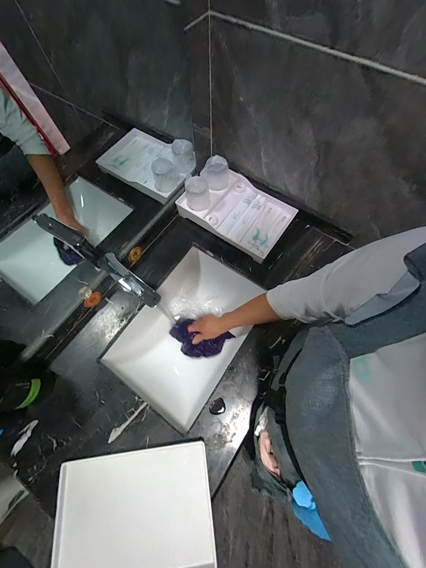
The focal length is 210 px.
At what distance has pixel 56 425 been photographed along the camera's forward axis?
0.510m

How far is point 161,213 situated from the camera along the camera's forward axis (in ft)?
2.273

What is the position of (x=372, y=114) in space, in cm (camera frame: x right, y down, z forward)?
(31.0, -33.0, 41.6)

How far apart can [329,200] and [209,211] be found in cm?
35.4

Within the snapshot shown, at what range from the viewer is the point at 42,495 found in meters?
0.463

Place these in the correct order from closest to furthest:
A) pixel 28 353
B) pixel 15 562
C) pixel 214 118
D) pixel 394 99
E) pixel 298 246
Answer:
pixel 394 99 → pixel 28 353 → pixel 214 118 → pixel 298 246 → pixel 15 562

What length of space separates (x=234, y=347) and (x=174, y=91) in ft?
2.650

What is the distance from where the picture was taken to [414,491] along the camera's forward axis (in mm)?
164

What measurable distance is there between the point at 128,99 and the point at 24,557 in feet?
6.659

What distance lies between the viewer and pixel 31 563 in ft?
3.306

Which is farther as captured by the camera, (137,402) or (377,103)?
(137,402)

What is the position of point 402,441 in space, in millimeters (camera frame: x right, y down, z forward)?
(153, 127, 172)

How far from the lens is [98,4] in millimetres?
575

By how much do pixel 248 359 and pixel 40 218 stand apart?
611mm

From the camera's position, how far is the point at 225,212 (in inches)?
27.42

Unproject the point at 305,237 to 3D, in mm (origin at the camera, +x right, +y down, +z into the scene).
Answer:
(307, -155, 710)

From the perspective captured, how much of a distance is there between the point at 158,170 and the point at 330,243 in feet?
1.889

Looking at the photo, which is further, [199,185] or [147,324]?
[147,324]

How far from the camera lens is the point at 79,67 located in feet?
2.571

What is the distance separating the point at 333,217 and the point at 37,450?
96.6 cm

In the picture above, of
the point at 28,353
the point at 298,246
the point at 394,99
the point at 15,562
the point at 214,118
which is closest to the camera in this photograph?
the point at 394,99

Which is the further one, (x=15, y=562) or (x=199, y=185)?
(x=15, y=562)

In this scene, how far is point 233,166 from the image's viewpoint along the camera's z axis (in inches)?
27.37
